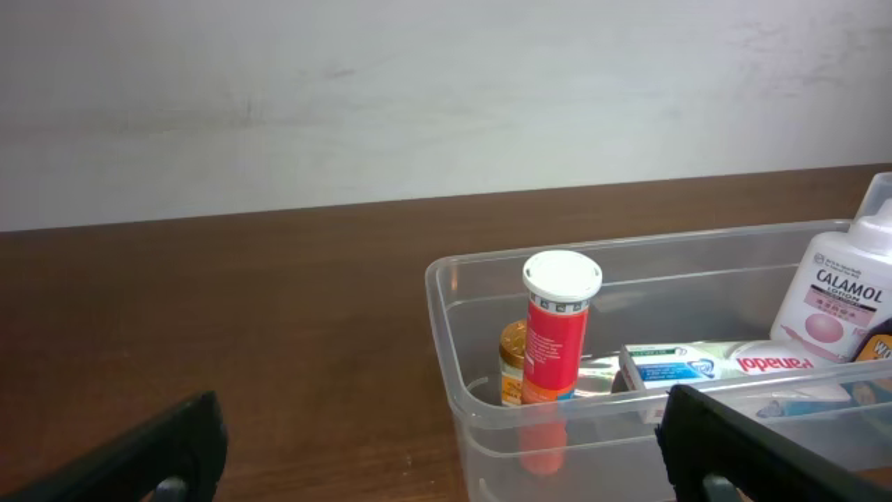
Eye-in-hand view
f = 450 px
Input: gripper aperture needed for the white cap at [562, 274]?
[1] 6.0 centimetres
[2] 3.4 centimetres
Output: [2] 3.4 centimetres
Input: How far from the camera would you say the white spray bottle is?
[1] 7.9 centimetres
[2] 15.5 centimetres
[3] 30.4 centimetres
[4] 4.0 centimetres
Output: [3] 30.4 centimetres
